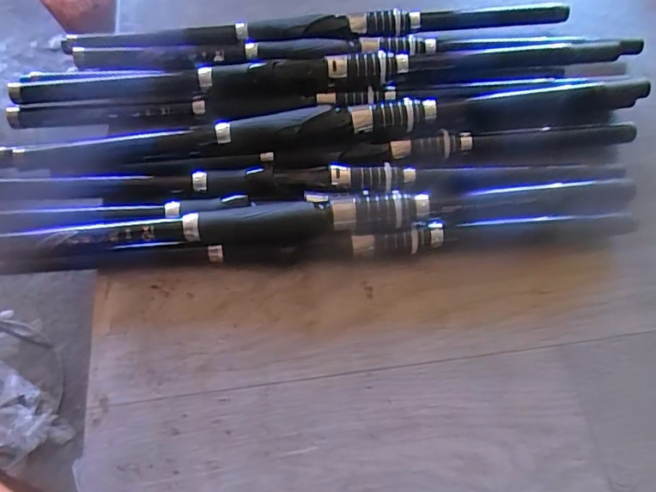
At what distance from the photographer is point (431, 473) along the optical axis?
1.152ft

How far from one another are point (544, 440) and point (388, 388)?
11.7 centimetres

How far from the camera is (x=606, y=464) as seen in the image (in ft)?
1.16

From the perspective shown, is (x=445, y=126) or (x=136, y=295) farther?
(x=445, y=126)

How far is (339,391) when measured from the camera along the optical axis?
1.234 feet

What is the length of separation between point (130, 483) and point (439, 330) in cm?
25.0

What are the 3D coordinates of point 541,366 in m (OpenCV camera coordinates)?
(0.165, 0.093, 0.386)

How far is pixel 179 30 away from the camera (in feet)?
1.66

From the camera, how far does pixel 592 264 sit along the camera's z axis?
0.42m

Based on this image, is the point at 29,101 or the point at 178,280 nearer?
the point at 178,280

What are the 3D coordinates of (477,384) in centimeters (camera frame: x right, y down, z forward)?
(11.4, 10.5, 38.0)

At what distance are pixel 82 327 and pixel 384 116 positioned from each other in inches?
39.99

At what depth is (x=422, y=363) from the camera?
0.39 metres

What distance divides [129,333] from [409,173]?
10.39 inches

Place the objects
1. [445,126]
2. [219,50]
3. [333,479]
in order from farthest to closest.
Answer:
[219,50], [445,126], [333,479]

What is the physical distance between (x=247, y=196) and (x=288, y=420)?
0.18 m

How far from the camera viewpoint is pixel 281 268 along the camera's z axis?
41.3 centimetres

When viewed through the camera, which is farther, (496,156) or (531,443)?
(496,156)

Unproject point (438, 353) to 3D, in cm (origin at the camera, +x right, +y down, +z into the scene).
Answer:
(8.6, 8.4, 39.1)

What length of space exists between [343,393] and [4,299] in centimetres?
114.2

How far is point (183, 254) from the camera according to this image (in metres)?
0.41

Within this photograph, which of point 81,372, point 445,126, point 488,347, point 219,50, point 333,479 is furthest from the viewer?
point 81,372

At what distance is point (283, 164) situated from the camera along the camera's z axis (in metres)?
0.44
